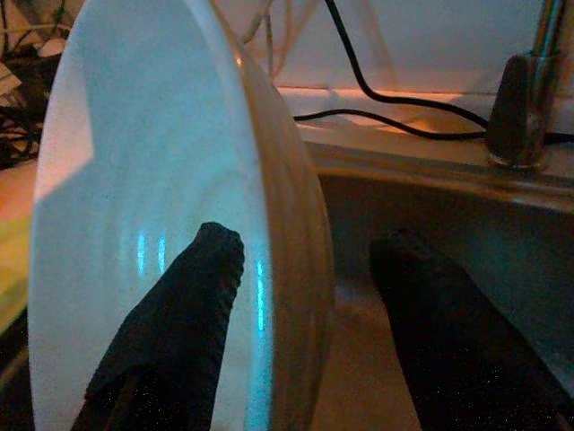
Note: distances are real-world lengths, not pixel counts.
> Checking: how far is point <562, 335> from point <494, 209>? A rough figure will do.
125 mm
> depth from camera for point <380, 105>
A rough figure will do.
405 mm
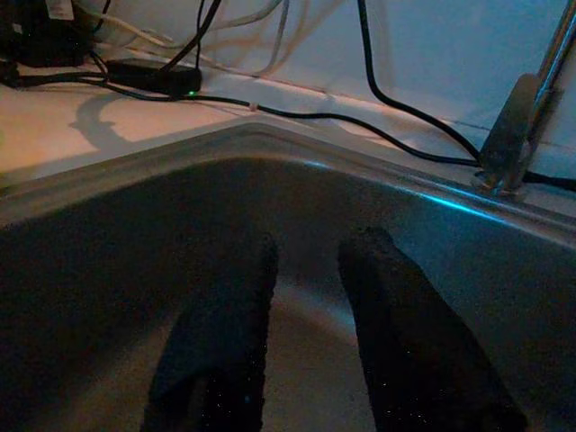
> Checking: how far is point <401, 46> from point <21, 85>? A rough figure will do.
492 mm
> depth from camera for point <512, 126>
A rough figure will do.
278 mm
